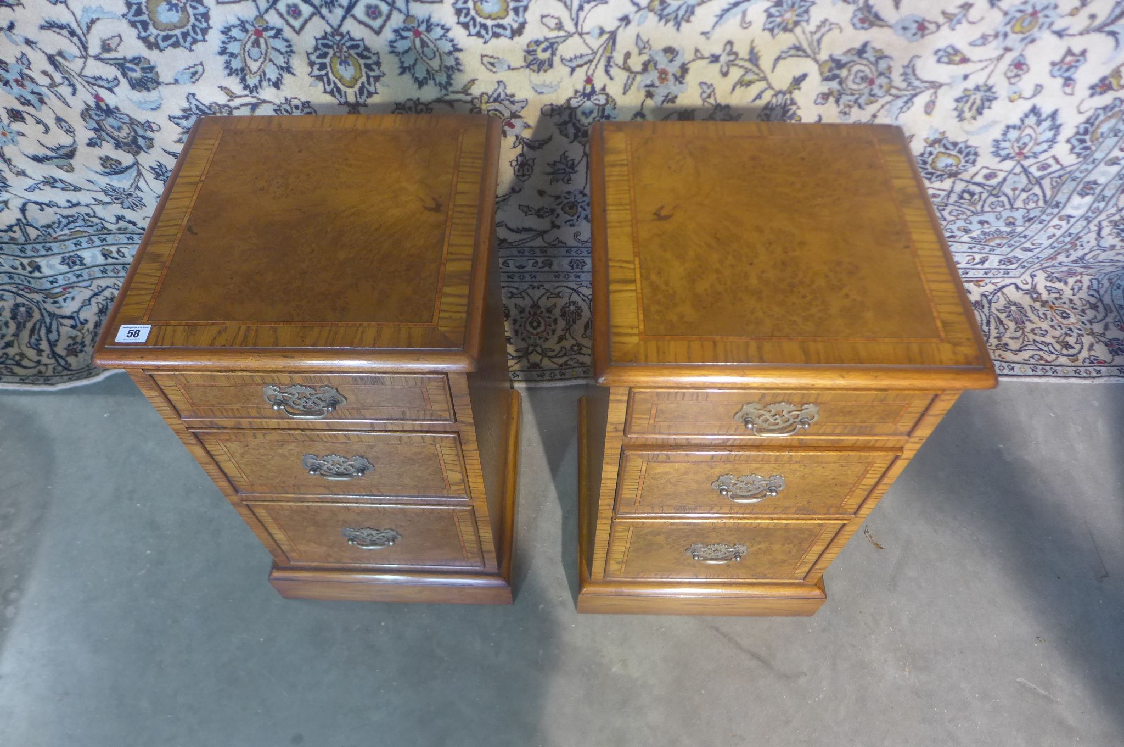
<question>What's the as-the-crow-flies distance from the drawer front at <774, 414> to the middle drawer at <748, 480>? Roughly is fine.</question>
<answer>My estimate is 16 centimeters.</answer>
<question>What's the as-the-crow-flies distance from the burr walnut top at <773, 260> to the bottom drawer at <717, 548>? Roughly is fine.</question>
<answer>My estimate is 49 centimeters.</answer>
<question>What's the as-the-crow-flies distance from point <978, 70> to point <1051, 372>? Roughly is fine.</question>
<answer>My estimate is 82 centimeters.</answer>
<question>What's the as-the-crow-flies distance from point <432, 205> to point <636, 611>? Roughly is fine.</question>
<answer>My estimate is 80 centimeters.</answer>
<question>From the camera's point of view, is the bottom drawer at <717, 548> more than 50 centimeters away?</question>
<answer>Yes.</answer>
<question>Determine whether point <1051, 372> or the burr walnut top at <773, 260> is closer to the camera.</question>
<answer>I'd say the burr walnut top at <773, 260>.</answer>
